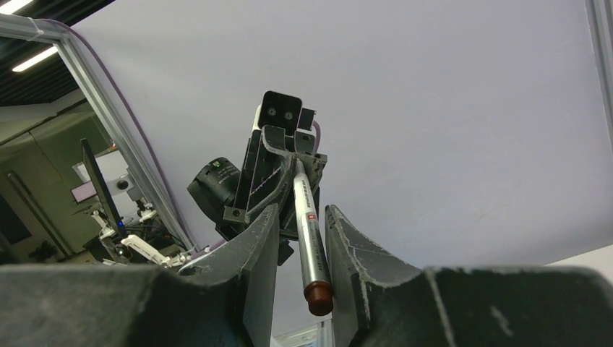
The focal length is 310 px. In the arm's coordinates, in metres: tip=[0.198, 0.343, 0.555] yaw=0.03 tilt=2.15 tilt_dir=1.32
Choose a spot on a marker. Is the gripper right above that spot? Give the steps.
Marker: pixel (308, 231)
Going straight down, the gripper lands at: (303, 213)
Gap right in the image ≈ 0.001 m
Gap up in the image ≈ -0.014 m
Image right, in the arm's axes = (cos(yaw), sin(yaw)) = (cos(0.03), sin(0.03)) = (1.000, 0.030)
Image up, in the arm's axes = (-sin(yaw), cos(yaw)) = (-0.030, 1.000)
Move = gap right × image right + gap up × image up = 0.001 × (1.000, 0.030) + (-0.014) × (-0.030, 1.000) = (0.001, -0.014) m
New position = tip + move = (0.198, 0.343) + (0.001, -0.014) = (0.199, 0.329) m
Length of the move = √(0.001² + (-0.014)²) = 0.014 m
Lined up (within 0.02 m)? 0.014 < 0.02, so yes
